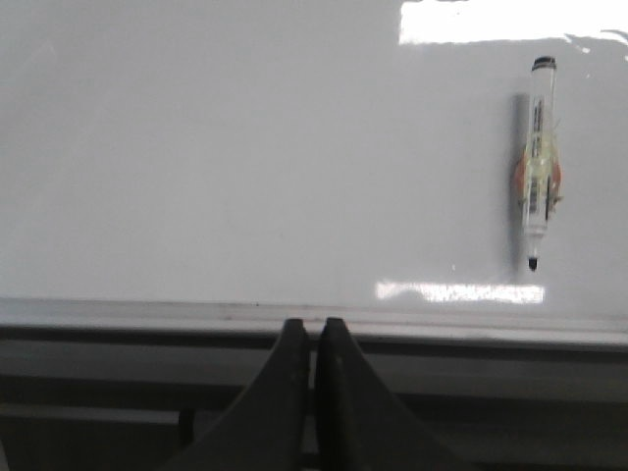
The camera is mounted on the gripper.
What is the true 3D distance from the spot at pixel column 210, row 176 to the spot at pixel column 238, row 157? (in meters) About 0.024m.
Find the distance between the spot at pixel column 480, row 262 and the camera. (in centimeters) 32.1cm, roughly.
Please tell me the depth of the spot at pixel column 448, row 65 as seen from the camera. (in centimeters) Somewhere near 34.9cm.
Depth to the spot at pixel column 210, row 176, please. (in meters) 0.341m.
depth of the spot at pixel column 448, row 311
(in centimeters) 31.6cm from the camera.
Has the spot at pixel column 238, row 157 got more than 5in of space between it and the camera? Yes
